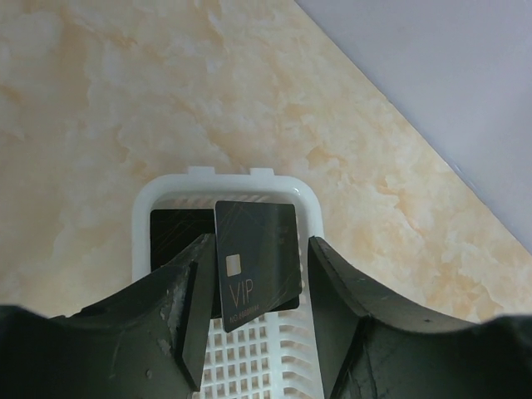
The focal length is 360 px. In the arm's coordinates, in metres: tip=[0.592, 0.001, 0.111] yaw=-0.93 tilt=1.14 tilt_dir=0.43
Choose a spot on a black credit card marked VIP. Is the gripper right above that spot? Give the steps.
Black credit card marked VIP: pixel (258, 258)
Going straight down, the gripper lands at: (233, 251)
Gap right in the picture ≈ 0.016 m
Gap up in the picture ≈ -0.002 m
Picture right, in the arm's axes = (cos(yaw), sin(yaw)) = (cos(-0.93), sin(-0.93)) = (0.598, -0.802)
Picture up, in the arm's axes = (-sin(yaw), cos(yaw)) = (0.802, 0.598)
Move = gap right · picture right + gap up · picture up = 0.016 · (0.598, -0.802) + (-0.002) · (0.802, 0.598) = (0.008, -0.014) m
New position = tip + move = (0.592, 0.001) + (0.008, -0.014) = (0.600, -0.013) m
Length of the move = √(0.008² + (-0.014)²) = 0.016 m
Lined up (within 0.02 m)? 0.016 < 0.02, so yes
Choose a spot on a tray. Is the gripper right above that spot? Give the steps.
Tray: pixel (233, 178)
Going straight down, the gripper lands at: (233, 251)
Gap right in the picture ≈ 0.005 m
Gap up in the picture ≈ 0.042 m
Picture right, in the arm's axes = (cos(yaw), sin(yaw)) = (cos(-0.93), sin(-0.93)) = (0.598, -0.802)
Picture up, in the arm's axes = (-sin(yaw), cos(yaw)) = (0.802, 0.598)
Move = gap right · picture right + gap up · picture up = 0.005 · (0.598, -0.802) + 0.042 · (0.802, 0.598) = (0.037, 0.021) m
New position = tip + move = (0.592, 0.001) + (0.037, 0.021) = (0.629, 0.022) m
Length of the move = √(0.037² + 0.021²) = 0.043 m
Lined up (within 0.02 m)? 0.043 ≥ 0.02, so no
